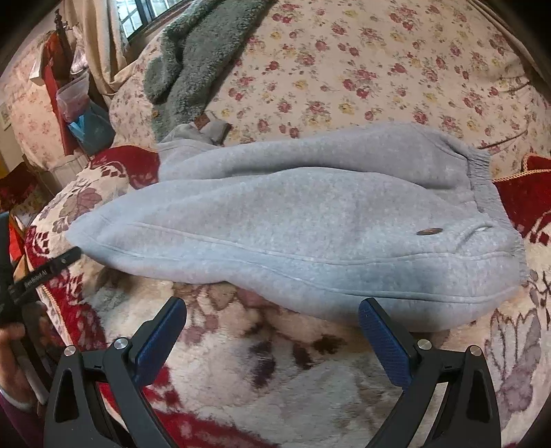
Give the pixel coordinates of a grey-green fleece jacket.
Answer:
(200, 59)

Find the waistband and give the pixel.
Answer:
(482, 186)

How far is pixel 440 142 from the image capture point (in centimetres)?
24.0

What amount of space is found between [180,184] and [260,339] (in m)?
0.252

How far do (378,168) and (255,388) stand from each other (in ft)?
0.959

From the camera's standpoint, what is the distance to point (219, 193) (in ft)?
0.801

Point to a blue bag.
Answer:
[90,127]

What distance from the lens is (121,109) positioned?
548 millimetres

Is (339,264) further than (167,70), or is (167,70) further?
(167,70)

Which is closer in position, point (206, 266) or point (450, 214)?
point (206, 266)

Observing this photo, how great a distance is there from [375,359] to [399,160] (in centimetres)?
25.9

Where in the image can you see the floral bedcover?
(379, 68)

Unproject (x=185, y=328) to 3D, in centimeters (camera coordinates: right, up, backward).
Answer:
(-8.5, -8.9, -18.2)

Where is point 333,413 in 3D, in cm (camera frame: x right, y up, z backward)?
(4.5, -12.9, -10.9)

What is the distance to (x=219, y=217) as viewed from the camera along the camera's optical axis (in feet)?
0.790

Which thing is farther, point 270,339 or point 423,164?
point 423,164

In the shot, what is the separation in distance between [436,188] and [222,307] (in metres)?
0.333

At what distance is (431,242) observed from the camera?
14.9 centimetres

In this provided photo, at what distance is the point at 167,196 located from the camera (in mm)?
294

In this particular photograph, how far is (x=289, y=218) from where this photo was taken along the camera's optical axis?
0.746 ft

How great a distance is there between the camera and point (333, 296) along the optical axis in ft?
0.481
